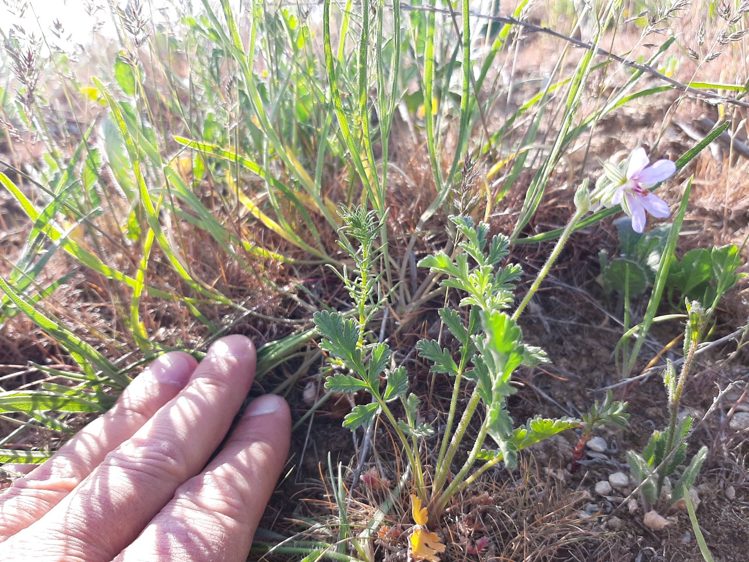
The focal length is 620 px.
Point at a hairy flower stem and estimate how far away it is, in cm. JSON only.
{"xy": [678, 398], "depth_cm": 23.8}
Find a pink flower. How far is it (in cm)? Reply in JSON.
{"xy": [637, 187], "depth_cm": 21.8}
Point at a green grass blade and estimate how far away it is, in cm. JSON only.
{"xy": [658, 281], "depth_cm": 27.3}
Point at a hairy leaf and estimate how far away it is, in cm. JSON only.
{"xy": [542, 430], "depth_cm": 21.1}
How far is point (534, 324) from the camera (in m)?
0.34
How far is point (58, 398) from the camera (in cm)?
31.5
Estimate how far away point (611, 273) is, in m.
0.33
